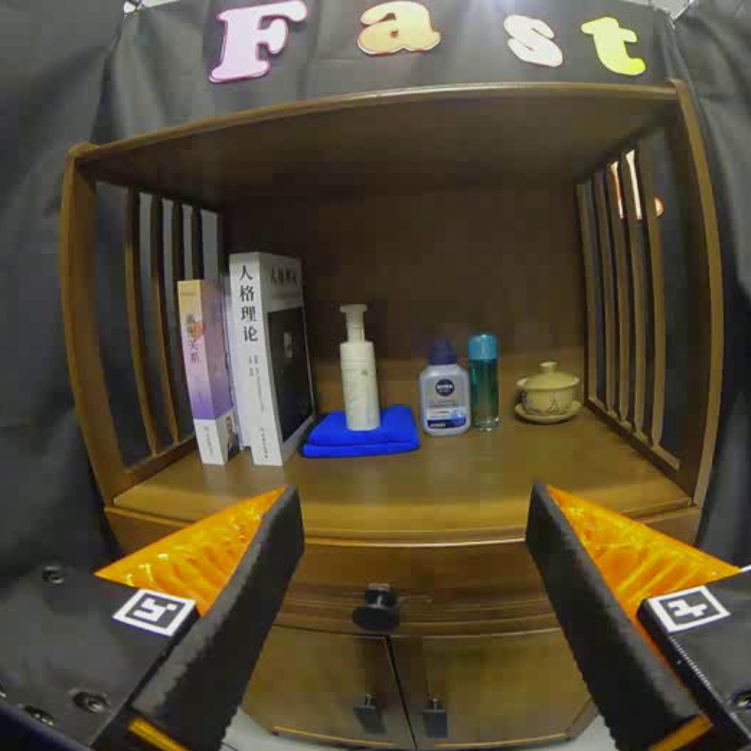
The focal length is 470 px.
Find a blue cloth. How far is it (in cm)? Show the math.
Position in the image: (336, 441)
Opposite edges: (309, 437), (415, 427)
Size in pixels = √((415 - 309)² + (437 - 427)²) = 106 px
True size ≈ 11.6 cm
Distance = focal length · true size / size in pixels = 470 · 11.6 / 106 = 51.4 cm
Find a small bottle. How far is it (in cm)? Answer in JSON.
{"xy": [440, 379], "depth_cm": 52.9}
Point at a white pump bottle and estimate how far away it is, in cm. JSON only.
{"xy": [356, 350], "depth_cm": 54.1}
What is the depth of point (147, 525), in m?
0.29
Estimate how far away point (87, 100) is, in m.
0.88
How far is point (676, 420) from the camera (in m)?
0.40
